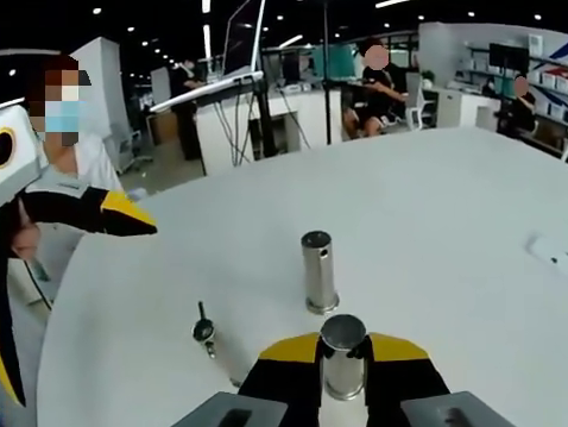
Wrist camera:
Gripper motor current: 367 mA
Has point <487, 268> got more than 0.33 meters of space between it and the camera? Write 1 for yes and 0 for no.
0
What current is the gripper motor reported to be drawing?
The gripper motor is drawing 367 mA.
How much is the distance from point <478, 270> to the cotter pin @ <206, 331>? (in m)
0.228 meters
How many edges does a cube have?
A cube has 12 edges.
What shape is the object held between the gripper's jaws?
It is a cylinder with a round, flat end.
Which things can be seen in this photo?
Metal pins, a white table, black and yellow grippers, people, desks, shelves, a chair and ceiling lights.
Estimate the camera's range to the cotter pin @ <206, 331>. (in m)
0.109 meters
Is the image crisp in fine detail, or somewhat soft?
The image is somewhat soft, with little fine detail.
